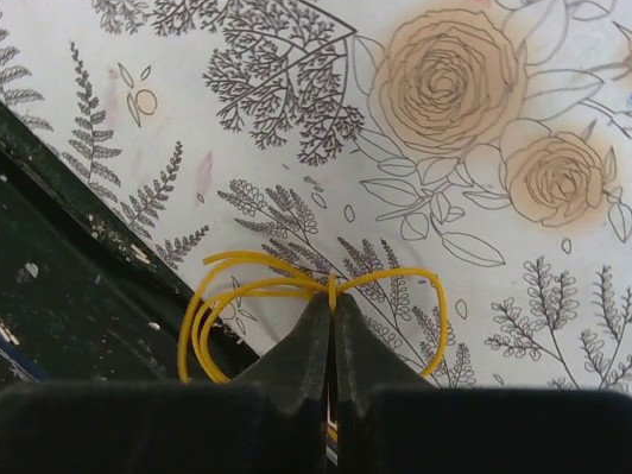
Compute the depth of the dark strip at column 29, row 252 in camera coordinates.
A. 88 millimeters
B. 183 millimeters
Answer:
B.
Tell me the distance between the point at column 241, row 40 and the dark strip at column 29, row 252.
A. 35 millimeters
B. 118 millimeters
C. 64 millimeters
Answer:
B.
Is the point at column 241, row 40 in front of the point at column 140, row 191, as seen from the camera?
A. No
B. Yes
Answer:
B.
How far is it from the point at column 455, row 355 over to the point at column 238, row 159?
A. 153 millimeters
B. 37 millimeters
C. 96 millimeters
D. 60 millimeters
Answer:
C.
